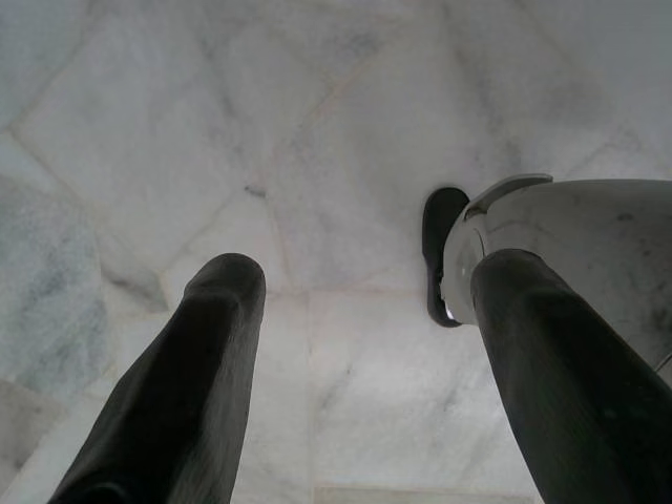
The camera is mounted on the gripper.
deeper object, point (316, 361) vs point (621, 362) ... Point (316, 361).
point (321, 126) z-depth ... 559 mm.
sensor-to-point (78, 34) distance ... 567 mm.
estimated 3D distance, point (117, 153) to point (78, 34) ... 162 mm.
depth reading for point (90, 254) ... 610 mm.
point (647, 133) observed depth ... 541 mm.
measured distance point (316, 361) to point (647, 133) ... 526 mm.
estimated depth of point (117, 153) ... 587 mm.
